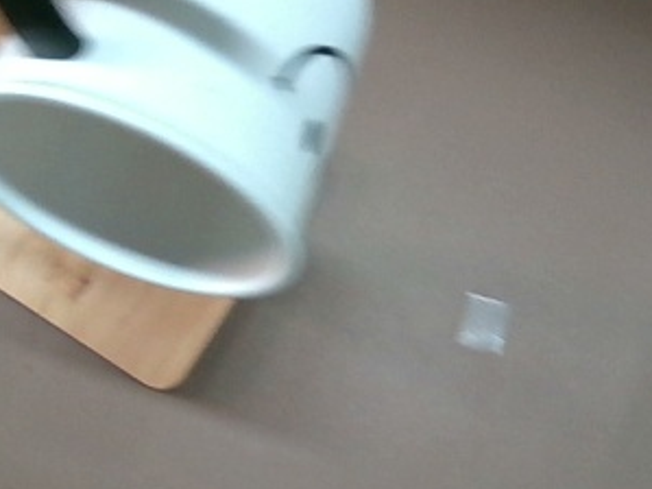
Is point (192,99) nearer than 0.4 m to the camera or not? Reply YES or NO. YES
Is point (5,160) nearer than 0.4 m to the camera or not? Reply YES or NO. YES
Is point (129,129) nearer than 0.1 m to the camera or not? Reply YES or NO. NO
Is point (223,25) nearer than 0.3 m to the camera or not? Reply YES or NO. YES
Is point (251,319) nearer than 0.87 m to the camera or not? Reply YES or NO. YES
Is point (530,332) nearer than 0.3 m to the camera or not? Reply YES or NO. NO
